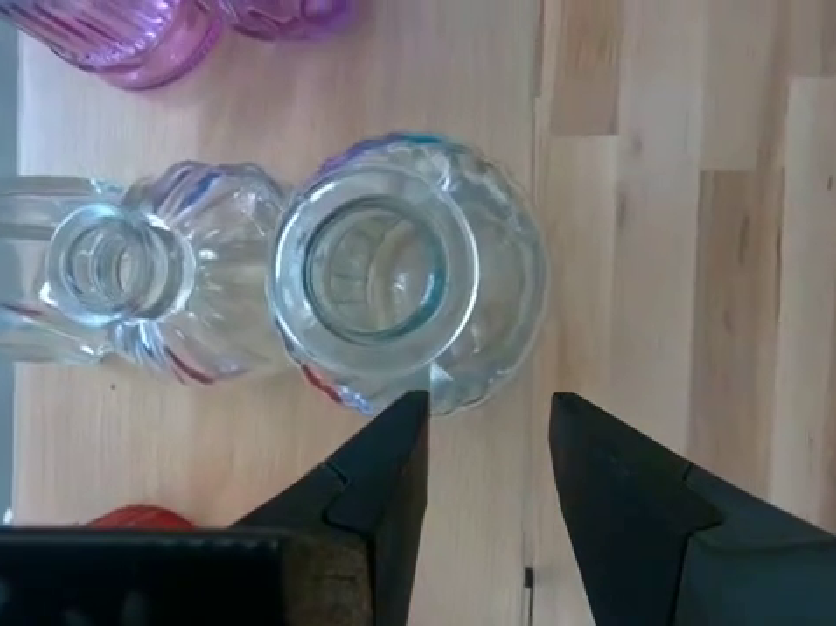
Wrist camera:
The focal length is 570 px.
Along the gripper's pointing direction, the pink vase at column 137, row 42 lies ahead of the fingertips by 10.2 cm.
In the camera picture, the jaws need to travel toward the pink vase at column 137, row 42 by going up.
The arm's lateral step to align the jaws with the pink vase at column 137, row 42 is 10.9 cm to the left.
